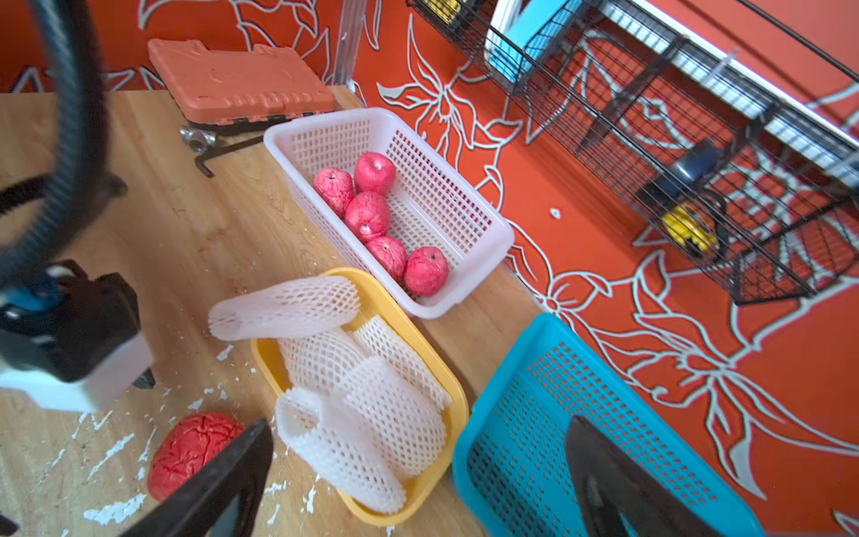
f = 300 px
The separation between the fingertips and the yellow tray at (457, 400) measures 29.1 centimetres.
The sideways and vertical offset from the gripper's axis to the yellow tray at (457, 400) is 4.3 centimetres right and 21.4 centimetres down.
